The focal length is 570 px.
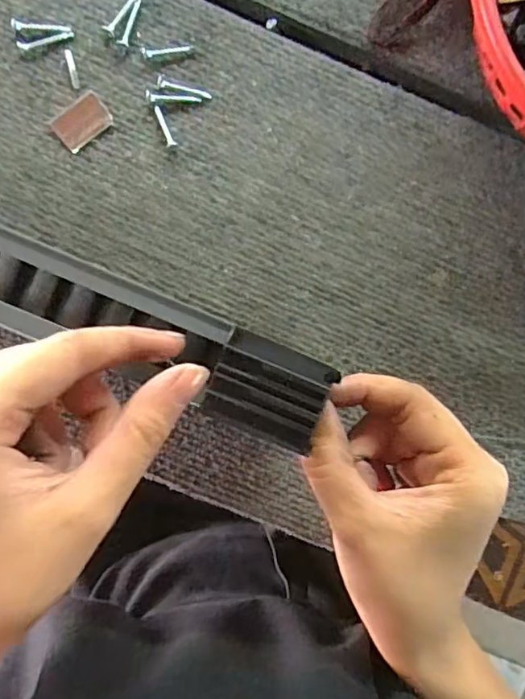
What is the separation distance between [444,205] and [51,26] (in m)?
0.241

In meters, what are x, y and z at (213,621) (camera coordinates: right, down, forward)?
(-0.024, 0.132, 0.275)

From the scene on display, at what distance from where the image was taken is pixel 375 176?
0.322m

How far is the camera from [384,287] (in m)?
0.323

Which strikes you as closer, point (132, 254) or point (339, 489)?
point (339, 489)

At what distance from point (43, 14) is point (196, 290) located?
6.82 inches

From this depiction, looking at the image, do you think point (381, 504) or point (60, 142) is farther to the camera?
point (60, 142)

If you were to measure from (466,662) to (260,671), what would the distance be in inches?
3.62

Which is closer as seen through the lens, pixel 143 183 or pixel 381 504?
pixel 381 504

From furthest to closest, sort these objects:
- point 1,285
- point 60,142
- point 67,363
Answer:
1. point 60,142
2. point 1,285
3. point 67,363

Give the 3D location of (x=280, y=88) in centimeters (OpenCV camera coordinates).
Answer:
(1.0, -14.7, 32.0)

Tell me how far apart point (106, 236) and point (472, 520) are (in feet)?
0.763

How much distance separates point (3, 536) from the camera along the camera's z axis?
0.169 metres

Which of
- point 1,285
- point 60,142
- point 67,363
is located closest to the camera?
point 67,363

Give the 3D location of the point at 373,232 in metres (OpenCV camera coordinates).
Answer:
(0.063, -0.067, 0.321)

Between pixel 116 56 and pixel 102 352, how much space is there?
0.678ft

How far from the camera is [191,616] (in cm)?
27.8

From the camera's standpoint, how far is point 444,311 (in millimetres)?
326

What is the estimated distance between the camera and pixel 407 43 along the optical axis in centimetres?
32.5

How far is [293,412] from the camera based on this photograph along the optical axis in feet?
0.717

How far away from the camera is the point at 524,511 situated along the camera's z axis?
325mm

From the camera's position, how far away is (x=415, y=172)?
0.324 metres

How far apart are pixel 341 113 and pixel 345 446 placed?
7.75 inches
